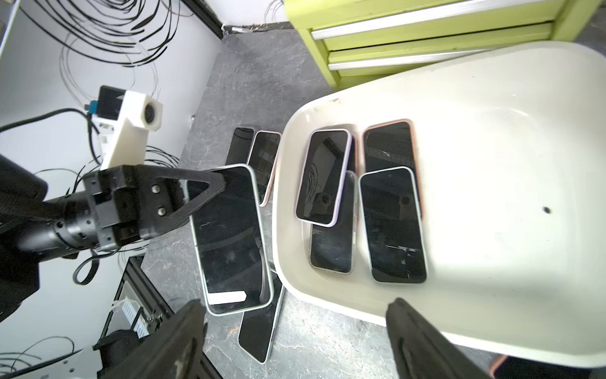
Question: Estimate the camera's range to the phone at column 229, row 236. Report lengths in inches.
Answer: 9.4 inches.

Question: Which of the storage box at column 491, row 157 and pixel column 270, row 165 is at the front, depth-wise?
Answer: The storage box at column 491, row 157.

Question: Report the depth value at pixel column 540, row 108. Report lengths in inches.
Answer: 10.2 inches.

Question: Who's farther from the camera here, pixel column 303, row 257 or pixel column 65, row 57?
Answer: Pixel column 65, row 57.

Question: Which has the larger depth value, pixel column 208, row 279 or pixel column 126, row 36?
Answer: Pixel column 126, row 36.

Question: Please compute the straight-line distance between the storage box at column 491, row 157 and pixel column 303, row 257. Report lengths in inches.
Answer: 11.5 inches.

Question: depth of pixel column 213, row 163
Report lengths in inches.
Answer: 22.1 inches.

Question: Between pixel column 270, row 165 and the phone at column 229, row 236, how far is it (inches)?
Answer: 9.1 inches.

